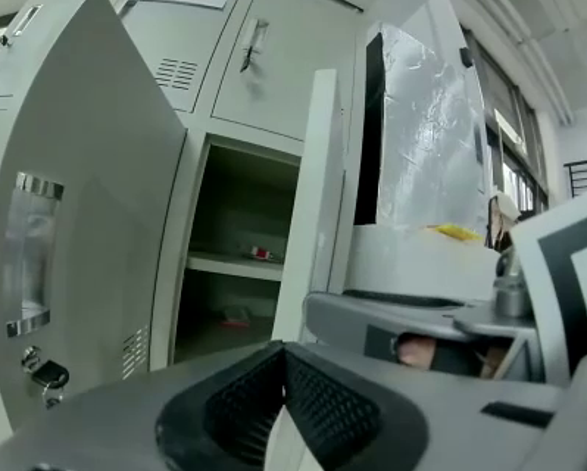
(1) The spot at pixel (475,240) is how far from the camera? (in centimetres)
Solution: 48.4 centimetres
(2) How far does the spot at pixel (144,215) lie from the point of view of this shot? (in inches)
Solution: 9.9 inches
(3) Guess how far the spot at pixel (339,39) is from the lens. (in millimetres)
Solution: 428 millimetres
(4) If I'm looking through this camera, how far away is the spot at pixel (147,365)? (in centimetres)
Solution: 29.8 centimetres
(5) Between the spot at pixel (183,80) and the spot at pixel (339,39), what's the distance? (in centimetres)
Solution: 38.3 centimetres
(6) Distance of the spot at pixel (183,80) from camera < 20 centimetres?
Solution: no
